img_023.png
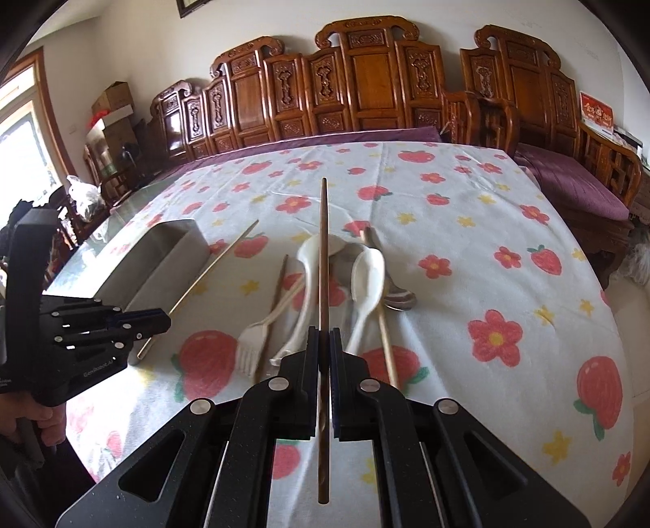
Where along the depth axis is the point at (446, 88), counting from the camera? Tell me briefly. About 32.5 inches.
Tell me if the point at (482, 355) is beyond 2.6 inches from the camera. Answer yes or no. yes
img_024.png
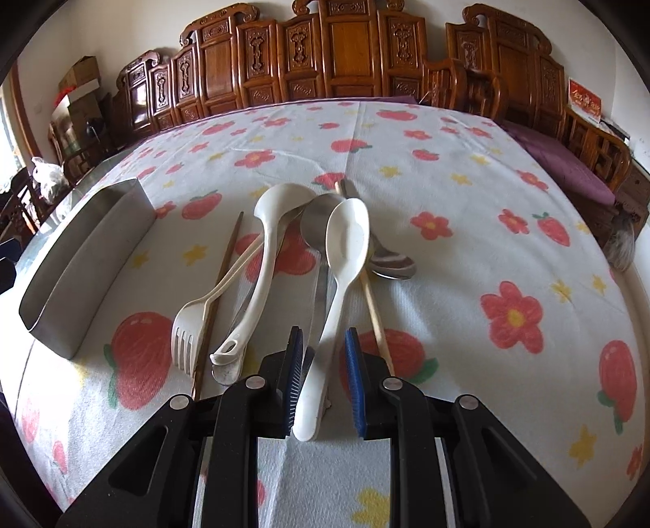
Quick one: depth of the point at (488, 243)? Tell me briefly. About 6.7 inches.
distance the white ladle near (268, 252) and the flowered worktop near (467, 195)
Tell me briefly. Somewhere around 7.8 inches.
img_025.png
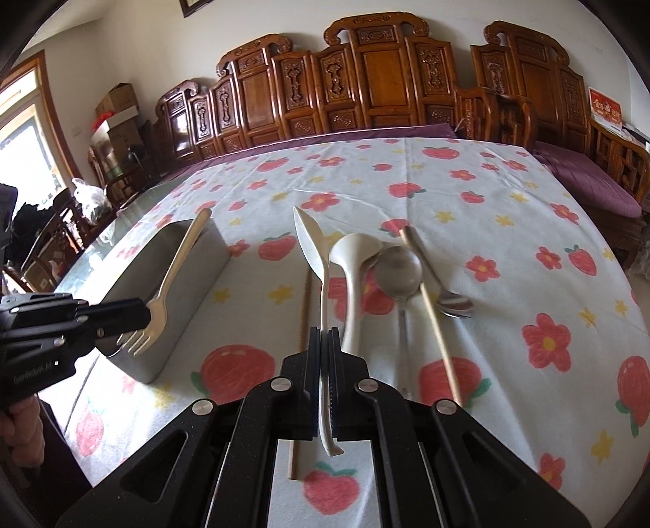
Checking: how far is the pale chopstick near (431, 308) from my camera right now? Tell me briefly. Its depth is about 7.4 inches.
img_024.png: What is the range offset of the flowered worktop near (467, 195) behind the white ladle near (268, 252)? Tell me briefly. Depth difference is 1.8 inches.
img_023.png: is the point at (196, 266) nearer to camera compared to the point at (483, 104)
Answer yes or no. yes
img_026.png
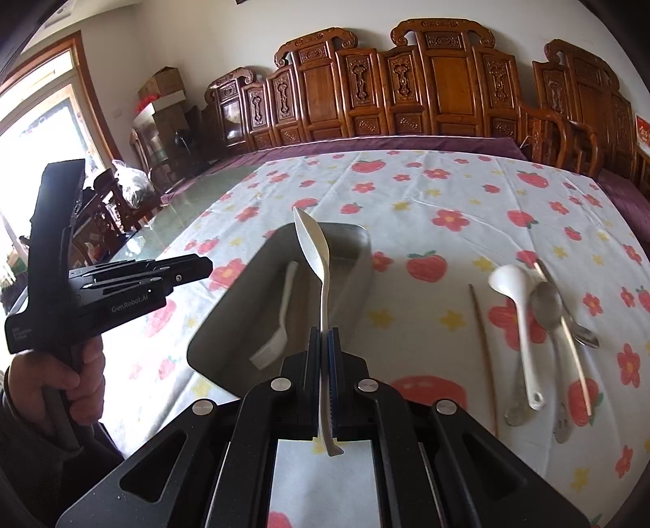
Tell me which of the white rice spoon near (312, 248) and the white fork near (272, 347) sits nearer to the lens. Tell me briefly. Pretty sure it's the white rice spoon.
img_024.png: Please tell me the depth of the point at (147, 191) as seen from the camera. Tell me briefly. Somewhere near 11.9 inches.
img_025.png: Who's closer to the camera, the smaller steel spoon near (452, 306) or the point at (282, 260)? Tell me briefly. The smaller steel spoon near (452, 306) is nearer.
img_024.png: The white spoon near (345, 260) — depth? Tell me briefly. That's 6.3 inches.
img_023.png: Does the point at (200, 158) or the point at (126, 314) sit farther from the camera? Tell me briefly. The point at (200, 158), by depth.
